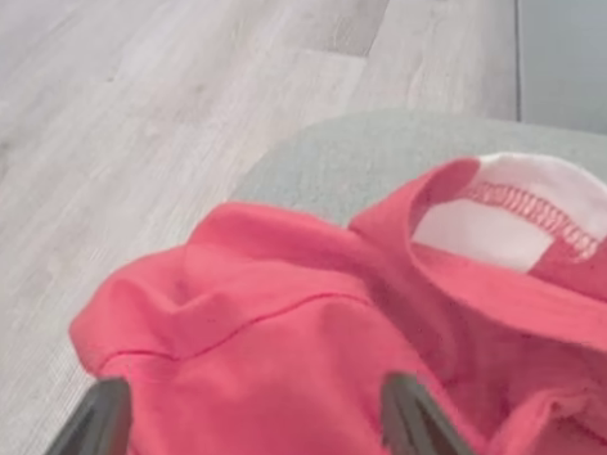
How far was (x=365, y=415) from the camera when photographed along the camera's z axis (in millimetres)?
127

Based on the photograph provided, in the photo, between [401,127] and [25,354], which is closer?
[401,127]

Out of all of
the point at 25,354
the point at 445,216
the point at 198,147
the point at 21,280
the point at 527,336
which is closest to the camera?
the point at 527,336

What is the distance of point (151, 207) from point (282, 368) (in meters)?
0.781

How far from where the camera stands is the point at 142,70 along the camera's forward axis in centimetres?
115.0

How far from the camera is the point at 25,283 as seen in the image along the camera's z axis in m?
0.770

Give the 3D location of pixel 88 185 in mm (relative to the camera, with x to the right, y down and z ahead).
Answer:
(-319, -62, 915)

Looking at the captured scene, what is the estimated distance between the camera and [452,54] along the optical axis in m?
1.235

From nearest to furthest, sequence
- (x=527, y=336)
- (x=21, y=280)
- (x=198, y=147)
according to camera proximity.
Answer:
(x=527, y=336)
(x=21, y=280)
(x=198, y=147)

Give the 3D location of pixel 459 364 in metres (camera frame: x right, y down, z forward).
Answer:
(0.036, 0.032, 0.150)

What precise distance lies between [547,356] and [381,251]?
0.044 meters

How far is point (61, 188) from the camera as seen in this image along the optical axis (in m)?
0.908

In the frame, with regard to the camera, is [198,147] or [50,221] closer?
[50,221]

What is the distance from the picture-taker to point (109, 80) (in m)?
1.119

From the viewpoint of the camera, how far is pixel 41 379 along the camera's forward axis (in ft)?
2.175

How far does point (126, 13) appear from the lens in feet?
4.295

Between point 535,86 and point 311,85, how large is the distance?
44.9 cm

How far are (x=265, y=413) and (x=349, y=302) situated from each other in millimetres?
31

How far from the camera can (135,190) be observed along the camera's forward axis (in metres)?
0.911

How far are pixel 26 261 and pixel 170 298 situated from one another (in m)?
0.720

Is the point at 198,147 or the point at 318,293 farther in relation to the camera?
the point at 198,147

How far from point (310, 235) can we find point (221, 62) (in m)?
1.070

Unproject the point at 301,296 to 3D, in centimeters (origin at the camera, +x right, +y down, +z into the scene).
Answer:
(-0.1, 1.6, 14.3)
